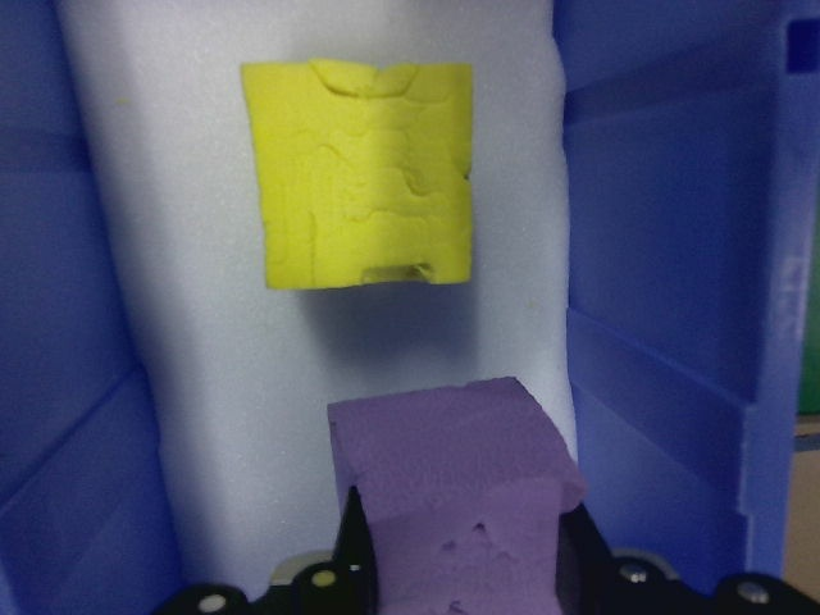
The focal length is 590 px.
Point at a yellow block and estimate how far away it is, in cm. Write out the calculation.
Position in the image: (365, 173)
Endpoints: (356, 63), (356, 285)
Apparent size = 285 − 63 = 222 px
Physical size ≈ 5.9 cm
Distance = focal length × physical size / apparent size = 590 × 5.9 / 222 = 15.7 cm
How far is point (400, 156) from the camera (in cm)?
16.1
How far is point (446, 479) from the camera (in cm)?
14.5
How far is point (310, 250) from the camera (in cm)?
16.3
